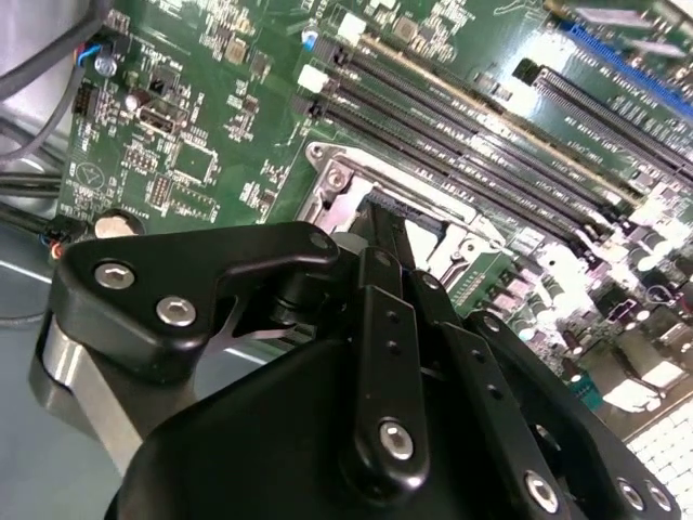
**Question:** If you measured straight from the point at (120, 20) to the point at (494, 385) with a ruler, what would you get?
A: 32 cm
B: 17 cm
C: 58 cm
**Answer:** B

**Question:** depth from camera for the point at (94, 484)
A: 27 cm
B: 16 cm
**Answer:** B

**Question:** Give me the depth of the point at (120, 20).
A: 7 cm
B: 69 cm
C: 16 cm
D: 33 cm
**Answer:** C

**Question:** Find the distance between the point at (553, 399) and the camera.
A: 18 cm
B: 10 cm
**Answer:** B

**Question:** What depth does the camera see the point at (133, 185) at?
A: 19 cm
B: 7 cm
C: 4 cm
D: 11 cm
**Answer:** A

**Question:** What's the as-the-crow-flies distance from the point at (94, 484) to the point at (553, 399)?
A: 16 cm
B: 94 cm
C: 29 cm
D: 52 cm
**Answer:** A

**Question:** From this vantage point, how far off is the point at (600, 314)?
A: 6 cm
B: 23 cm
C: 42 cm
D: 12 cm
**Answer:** B

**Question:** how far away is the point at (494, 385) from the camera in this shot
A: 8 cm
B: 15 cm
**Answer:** A

